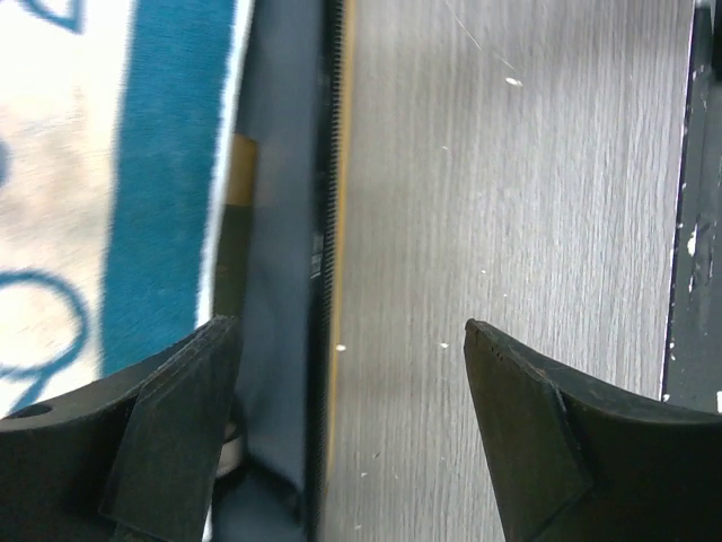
Judge whether pixel column 666, row 124 lies more than 10 cm away from the camera. (Y/N)
Y
How far is pixel column 199, row 449 from me, looking through this camera?
10.9 cm
Give me the depth of pixel column 253, row 20.
22.3 cm
From where the camera is, is pixel column 266, row 156 the more distant one compared to pixel column 192, row 465? (Y/N)
Y
In this picture, how far from the camera is pixel column 692, row 324?
25.2 cm
what is distance of pixel column 662, row 192 to the camera
25.1 cm
I need the actual distance from pixel column 662, row 192 to pixel column 666, row 124, not the on-screen one.
3.8 cm
What's the 3D distance pixel column 692, row 324 to pixel column 266, row 156?
25.5 cm
